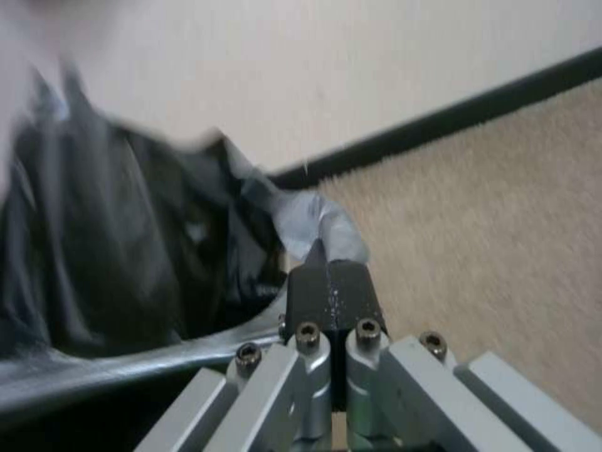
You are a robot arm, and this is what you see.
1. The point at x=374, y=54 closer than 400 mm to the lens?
No.
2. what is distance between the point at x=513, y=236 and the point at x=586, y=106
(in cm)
It's about 32.5 cm.
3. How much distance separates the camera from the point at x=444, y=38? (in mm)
Roughly 567 mm from the viewpoint.
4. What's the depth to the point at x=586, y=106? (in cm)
The point at x=586, y=106 sits about 61.2 cm away.
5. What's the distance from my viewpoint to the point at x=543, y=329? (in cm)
Its depth is about 41.0 cm.
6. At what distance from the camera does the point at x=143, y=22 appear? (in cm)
46.2 cm.
